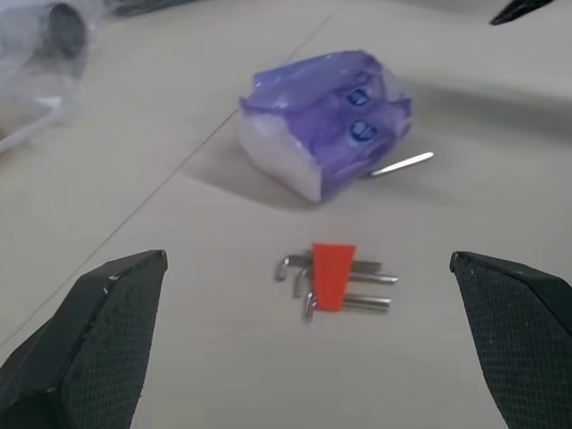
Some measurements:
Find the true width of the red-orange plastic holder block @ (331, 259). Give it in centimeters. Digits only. 2.2
